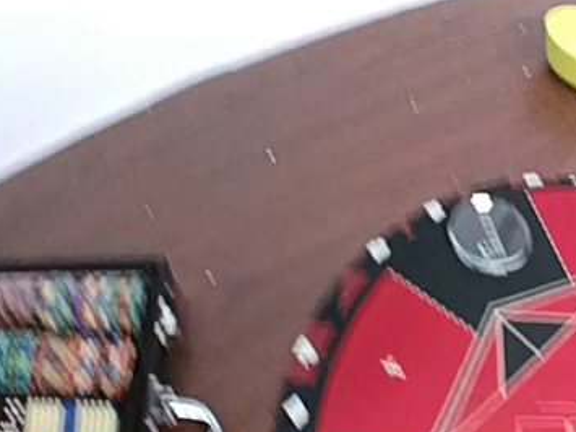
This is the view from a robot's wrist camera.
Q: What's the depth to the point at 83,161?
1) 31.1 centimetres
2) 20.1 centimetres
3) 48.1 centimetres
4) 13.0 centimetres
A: 3
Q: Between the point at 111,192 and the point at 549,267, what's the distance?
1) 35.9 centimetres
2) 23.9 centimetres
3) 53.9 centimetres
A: 1
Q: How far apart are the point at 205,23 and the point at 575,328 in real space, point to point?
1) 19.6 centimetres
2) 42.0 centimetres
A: 2
